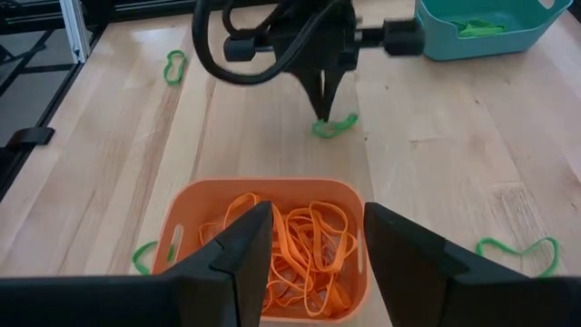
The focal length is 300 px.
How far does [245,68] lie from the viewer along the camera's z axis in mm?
414

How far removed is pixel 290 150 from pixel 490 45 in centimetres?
27.3

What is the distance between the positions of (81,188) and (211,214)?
17.7 centimetres

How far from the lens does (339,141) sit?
1.072ft

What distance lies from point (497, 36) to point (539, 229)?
22.5 cm

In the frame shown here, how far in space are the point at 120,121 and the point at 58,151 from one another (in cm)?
8.2

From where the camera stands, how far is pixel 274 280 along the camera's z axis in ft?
0.74

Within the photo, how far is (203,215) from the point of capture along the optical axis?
26.9 centimetres

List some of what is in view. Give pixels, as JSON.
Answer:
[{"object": "band", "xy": [335, 126]}]

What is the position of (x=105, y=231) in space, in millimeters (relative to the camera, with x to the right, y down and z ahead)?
(-190, 68, 299)

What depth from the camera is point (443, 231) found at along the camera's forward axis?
0.26m

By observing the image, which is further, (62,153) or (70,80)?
(70,80)

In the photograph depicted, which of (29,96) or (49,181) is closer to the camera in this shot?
(49,181)

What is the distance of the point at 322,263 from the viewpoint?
228 mm

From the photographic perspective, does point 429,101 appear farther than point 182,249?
Yes

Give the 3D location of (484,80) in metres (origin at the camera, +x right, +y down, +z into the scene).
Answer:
(0.233, -0.102, 0.352)

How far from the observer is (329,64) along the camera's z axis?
0.26 metres

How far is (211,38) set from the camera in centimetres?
46.7
